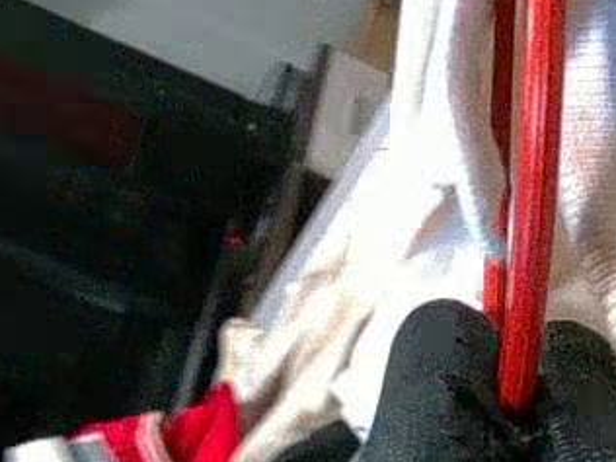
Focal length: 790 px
The estimated depth of the point at 597,199 from the camera is 0.094 meters.
Given the point at 515,418 and the point at 601,61, the farther one from the lens is the point at 601,61.
In this photo, of the point at 425,386 and the point at 607,211, the more distant one is the point at 607,211.
As the crow flies, the point at 597,199 to the point at 219,390 is 0.445 meters.
Measured point to point, the point at 425,386 and the point at 601,61 are 0.051 meters apart.
In camera coordinates, the point at 570,402 has a depth of 0.070 meters.
The camera is separated from the point at 219,390 by 0.516 meters.
